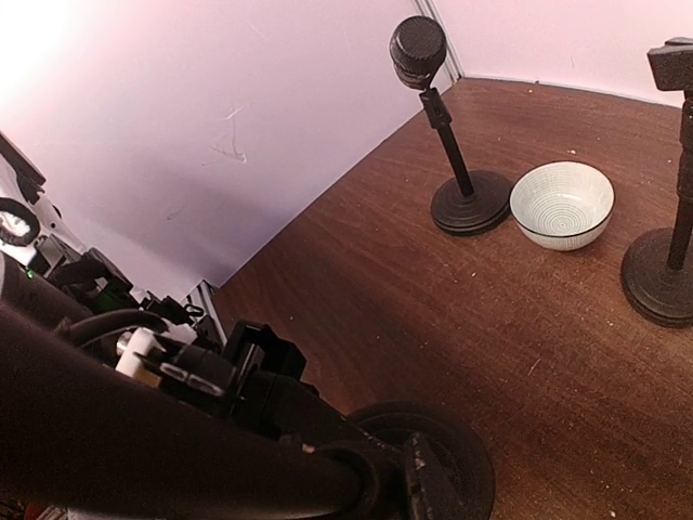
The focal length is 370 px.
<question>Tell which is farther away: pixel x=191, y=261 or pixel x=406, y=203.
1: pixel x=406, y=203
2: pixel x=191, y=261</question>
<answer>2</answer>
<question>Estimate how far from the lens pixel x=263, y=429 is.
1: 5 inches
2: 2 inches</question>
<answer>1</answer>
<question>Distance from camera: which is greater, pixel x=546, y=287 or pixel x=413, y=28?
1: pixel x=413, y=28
2: pixel x=546, y=287</question>
<answer>2</answer>
<question>Report the depth value at pixel x=261, y=319.
1: 21 inches
2: 7 inches
3: 12 inches
4: 35 inches</question>
<answer>1</answer>
<question>Any idea how far pixel x=413, y=28 is from pixel x=406, y=203?
1: 28 inches
2: 61 inches
3: 13 inches</question>
<answer>3</answer>
<question>please estimate depth for pixel x=142, y=186
1: 22 inches
2: 40 inches</question>
<answer>1</answer>
<question>I'd like to know the distance between pixel x=142, y=186 and pixel x=261, y=319.
1: 50 inches
2: 25 inches
3: 6 inches
4: 12 inches</question>
<answer>4</answer>
